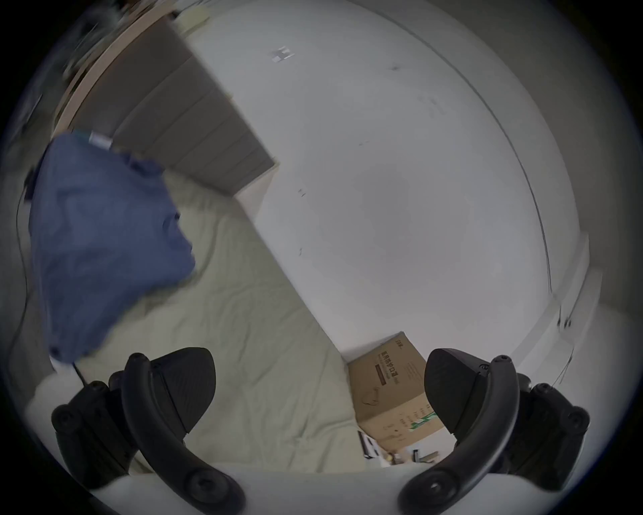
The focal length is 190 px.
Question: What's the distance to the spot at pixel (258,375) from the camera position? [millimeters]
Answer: about 428 mm

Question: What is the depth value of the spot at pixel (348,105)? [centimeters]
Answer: about 114.7 cm

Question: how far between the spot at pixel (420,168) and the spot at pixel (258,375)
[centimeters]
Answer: about 154.0 cm

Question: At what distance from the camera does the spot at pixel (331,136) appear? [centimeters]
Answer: about 117.8 cm

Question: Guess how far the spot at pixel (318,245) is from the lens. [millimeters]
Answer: about 1257 mm

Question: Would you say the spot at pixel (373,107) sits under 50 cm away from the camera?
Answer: no

